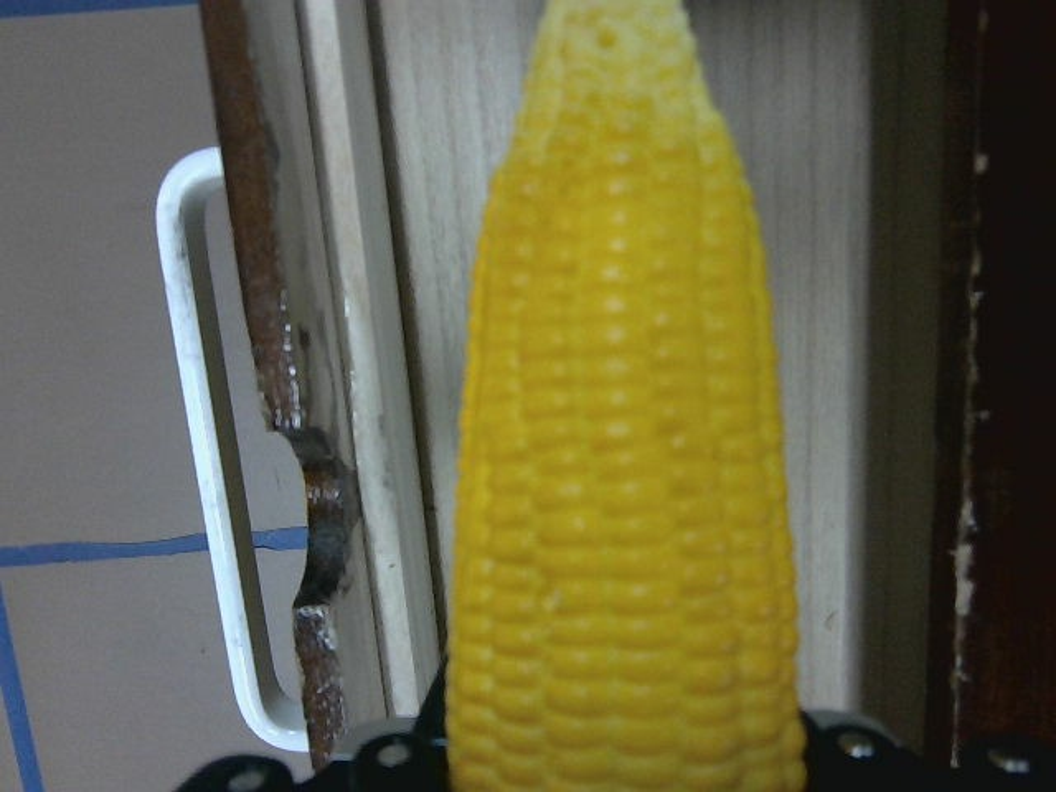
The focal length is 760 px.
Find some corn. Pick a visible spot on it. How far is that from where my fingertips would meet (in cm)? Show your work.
Where the fingertips would meet: at (591, 672), depth ~ 16.0 cm
Corn: at (624, 609), depth ~ 10.5 cm
Forward = object depth - fingertip depth = 10.5 - 16.0 = -5.5 cm
Right of the fingertips ~ 0.0 cm
Down from the fingertips ~ -2.9 cm
Distance = sqrt(forward**2 + right**2 + down**2) = sqrt((-5.5)**2 + 0.0**2 + (-2.9)**2) = 6.2 cm
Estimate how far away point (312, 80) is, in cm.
15.4
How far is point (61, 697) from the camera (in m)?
0.38
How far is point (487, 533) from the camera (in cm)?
11.2
